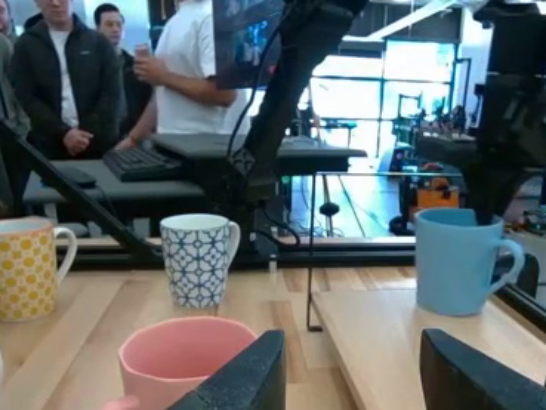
Query: If the blue-flowered mug at (200, 234) and the blue mug at (459, 244) were packed into a tray keeping their left-to-right order from the photo, which end would the blue mug at (459, 244) go in, left or right?
Result: Right
Query: Approaching the blue mug at (459, 244) to sweep it apart from the blue-flowered mug at (200, 234): come at it from the right or left, in camera terms?
Result: Left
